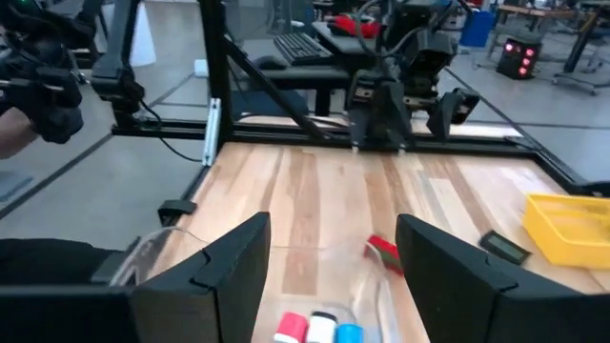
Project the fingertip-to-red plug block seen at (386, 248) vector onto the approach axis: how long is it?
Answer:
About 27.2 cm.
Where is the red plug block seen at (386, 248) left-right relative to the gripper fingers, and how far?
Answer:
Right 10.3 cm.
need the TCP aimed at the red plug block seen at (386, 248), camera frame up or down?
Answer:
Down.
